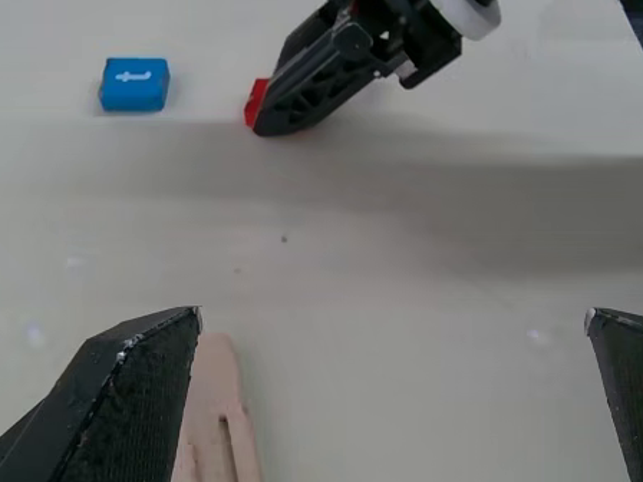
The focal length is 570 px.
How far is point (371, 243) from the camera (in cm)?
23.6
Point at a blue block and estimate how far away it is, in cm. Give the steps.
Pixel: (134, 86)
Opposite edges: (102, 84), (167, 86)
Apparent span = sqrt((167 - 102)^2 + (86 - 84)^2) = 65 px
Physical span ≈ 3.2 cm
Distance = focal length * physical span / apparent span = 570 * 3.2 / 65 = 28.1 cm
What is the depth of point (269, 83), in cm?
26.2
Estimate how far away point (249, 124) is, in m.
0.275
